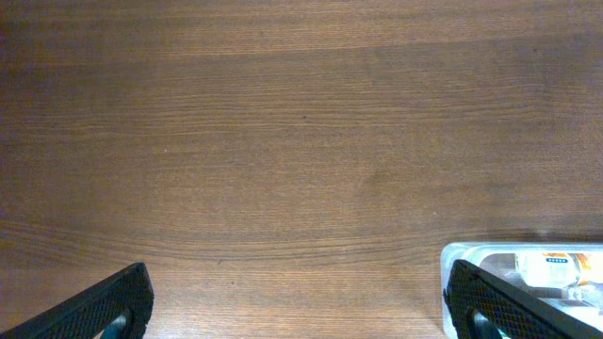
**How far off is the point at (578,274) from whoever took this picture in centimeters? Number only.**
30.6

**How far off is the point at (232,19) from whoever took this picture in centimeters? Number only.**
41.6

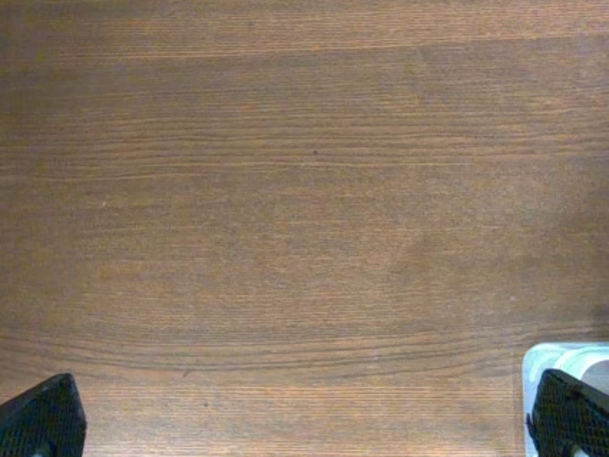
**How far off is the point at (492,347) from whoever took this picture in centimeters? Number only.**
35.9

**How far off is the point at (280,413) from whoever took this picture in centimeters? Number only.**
37.0

